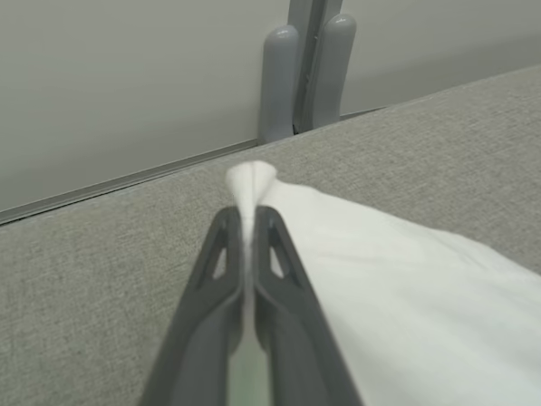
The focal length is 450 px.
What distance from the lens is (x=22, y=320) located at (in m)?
0.16

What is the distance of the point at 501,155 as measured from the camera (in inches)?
8.63

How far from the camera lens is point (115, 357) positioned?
0.483 feet

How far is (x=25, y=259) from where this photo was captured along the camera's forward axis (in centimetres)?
17.6

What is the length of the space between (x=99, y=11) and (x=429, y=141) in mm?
256

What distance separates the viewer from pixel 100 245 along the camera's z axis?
181mm

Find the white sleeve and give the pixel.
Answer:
[450,304]

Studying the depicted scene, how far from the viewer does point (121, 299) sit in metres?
0.16

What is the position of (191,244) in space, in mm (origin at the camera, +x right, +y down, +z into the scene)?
(-31, 17, 180)

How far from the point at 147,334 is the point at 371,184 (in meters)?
0.12

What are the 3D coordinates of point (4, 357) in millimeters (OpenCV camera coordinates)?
(-89, 52, 147)

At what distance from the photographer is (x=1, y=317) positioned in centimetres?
15.7

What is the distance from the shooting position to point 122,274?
170 mm
